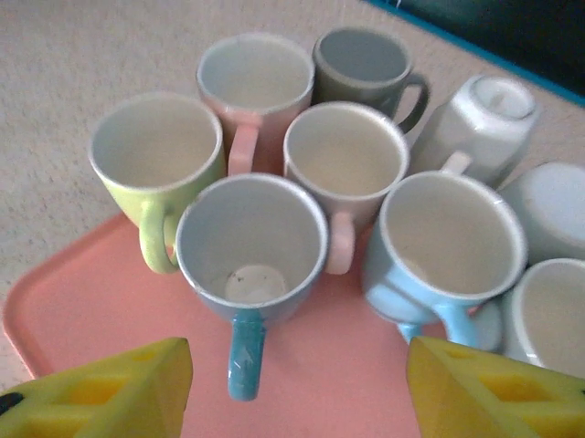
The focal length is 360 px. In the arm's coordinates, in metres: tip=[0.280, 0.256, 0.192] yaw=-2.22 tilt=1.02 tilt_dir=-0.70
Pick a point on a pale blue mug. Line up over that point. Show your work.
Pale blue mug: at (445, 251)
Going straight down, the gripper lands at: (278, 411)
Gap right in the picture: about 0.114 m
Gap up in the picture: about 0.096 m
Picture right, in the arm's axes = (cos(yaw), sin(yaw)) = (cos(-2.22), sin(-2.22)) = (-0.605, -0.797)
Picture up, in the arm's axes = (-sin(yaw), cos(yaw)) = (0.797, -0.605)
Move = gap right * picture right + gap up * picture up = 0.114 * (-0.605, -0.797) + 0.096 * (0.797, -0.605) = (0.008, -0.149) m
Target = tip + move = (0.280, 0.256) + (0.008, -0.149) = (0.288, 0.107) m
Distance to move = sqrt(0.008^2 + (-0.149)^2) = 0.149 m
Already lined up (within 0.02 m)? 0.149 >= 0.02, so no
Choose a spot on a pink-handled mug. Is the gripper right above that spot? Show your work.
Pink-handled mug: at (345, 151)
Going straight down, the gripper lands at: (278, 411)
Gap right in the picture: about 0.043 m
Gap up in the picture: about 0.160 m
Picture right, in the arm's axes = (cos(yaw), sin(yaw)) = (cos(-2.22), sin(-2.22)) = (-0.605, -0.797)
Picture up, in the arm's axes = (-sin(yaw), cos(yaw)) = (0.797, -0.605)
Move = gap right * picture right + gap up * picture up = 0.043 * (-0.605, -0.797) + 0.160 * (0.797, -0.605) = (0.102, -0.131) m
Target = tip + move = (0.280, 0.256) + (0.102, -0.131) = (0.382, 0.125) m
Distance to move = sqrt(0.102^2 + (-0.131)^2) = 0.166 m
Lined up (within 0.02 m)? 0.166 >= 0.02, so no
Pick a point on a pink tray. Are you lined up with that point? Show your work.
Pink tray: at (90, 305)
Going straight down, the gripper lands at: (278, 411)
Gap right in the picture: about -0.145 m
Gap up in the picture: about 0.072 m
Picture right, in the arm's axes = (cos(yaw), sin(yaw)) = (cos(-2.22), sin(-2.22)) = (-0.605, -0.797)
Picture up, in the arm's axes = (-sin(yaw), cos(yaw)) = (0.797, -0.605)
Move = gap right * picture right + gap up * picture up = -0.145 * (-0.605, -0.797) + 0.072 * (0.797, -0.605) = (0.145, 0.072) m
Target = tip + move = (0.280, 0.256) + (0.145, 0.072) = (0.425, 0.328) m
Distance to move = sqrt(0.145^2 + 0.072^2) = 0.162 m
Lined up (within 0.02 m)? 0.162 >= 0.02, so no
